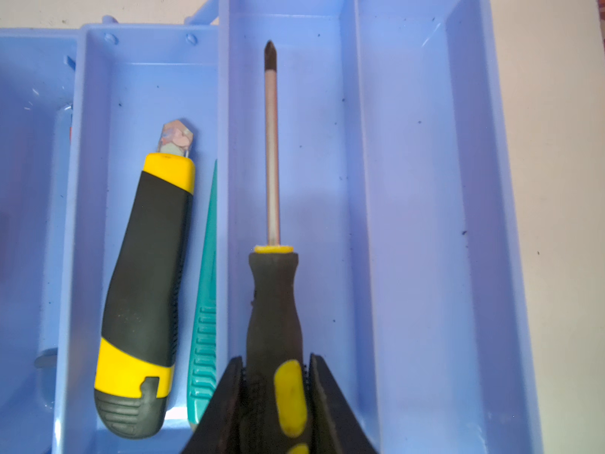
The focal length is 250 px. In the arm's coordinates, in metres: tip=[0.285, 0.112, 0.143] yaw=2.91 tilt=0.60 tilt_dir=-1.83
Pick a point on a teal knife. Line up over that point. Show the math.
Teal knife: at (204, 354)
Going straight down, the gripper lands at: (269, 371)
Gap right in the picture ≈ -0.035 m
Gap up in the picture ≈ -0.008 m (measured parallel to the ground, though from here the point appears above the landing spot)
Picture right, in the arm's axes = (cos(yaw), sin(yaw)) = (cos(2.91), sin(2.91)) = (-0.973, 0.230)
Picture up, in the arm's axes = (-sin(yaw), cos(yaw)) = (-0.230, -0.973)
Move = gap right × picture right + gap up × picture up = -0.035 × (-0.973, 0.230) + (-0.008) × (-0.230, -0.973) = (0.036, 0.000) m
Target = tip + move = (0.285, 0.112) + (0.036, 0.000) = (0.321, 0.112) m
Length of the move = √(0.036² + 0.000²) = 0.036 m
Lined up before moving (within 0.02 m)? 0.036 ≥ 0.02, so no
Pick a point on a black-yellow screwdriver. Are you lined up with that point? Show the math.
Black-yellow screwdriver: at (272, 157)
Going straight down, the gripper lands at: (269, 371)
Gap right in the picture ≈ 0.001 m
Gap up in the picture ≈ 0.075 m
Picture right, in the arm's axes = (cos(yaw), sin(yaw)) = (cos(2.91), sin(2.91)) = (-0.973, 0.230)
Picture up, in the arm's axes = (-sin(yaw), cos(yaw)) = (-0.230, -0.973)
Move = gap right × picture right + gap up × picture up = 0.001 × (-0.973, 0.230) + 0.075 × (-0.230, -0.973) = (-0.018, -0.073) m
Target = tip + move = (0.285, 0.112) + (-0.018, -0.073) = (0.267, 0.039) m
Length of the move = √((-0.018)² + (-0.073)²) = 0.075 m
Lined up (within 0.02 m)? 0.075 ≥ 0.02, so no
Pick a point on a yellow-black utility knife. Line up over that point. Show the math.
Yellow-black utility knife: at (148, 294)
Going straight down, the gripper lands at: (269, 371)
Gap right in the picture ≈ -0.064 m
Gap up in the picture ≈ 0.022 m
Picture right, in the arm's axes = (cos(yaw), sin(yaw)) = (cos(2.91), sin(2.91)) = (-0.973, 0.230)
Picture up, in the arm's axes = (-sin(yaw), cos(yaw)) = (-0.230, -0.973)
Move = gap right × picture right + gap up × picture up = -0.064 × (-0.973, 0.230) + 0.022 × (-0.230, -0.973) = (0.057, -0.036) m
Target = tip + move = (0.285, 0.112) + (0.057, -0.036) = (0.342, 0.076) m
Length of the move = √(0.057² + (-0.036)²) = 0.067 m
Lined up before moving (within 0.02 m)? 0.067 ≥ 0.02, so no
